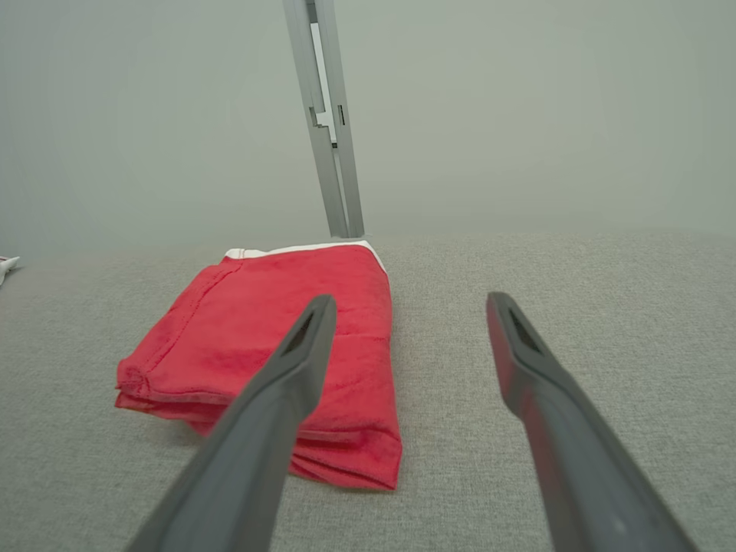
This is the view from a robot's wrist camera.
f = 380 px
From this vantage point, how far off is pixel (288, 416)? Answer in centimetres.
Roughly 7.8 cm.
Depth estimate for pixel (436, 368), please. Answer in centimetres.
Roughly 26.7 cm.
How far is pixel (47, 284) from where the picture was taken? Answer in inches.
Roughly 19.0 in.
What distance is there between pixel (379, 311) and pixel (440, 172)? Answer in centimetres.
Roughly 53.0 cm.
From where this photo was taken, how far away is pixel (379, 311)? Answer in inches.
Roughly 10.4 in.
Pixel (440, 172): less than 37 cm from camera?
Nope.
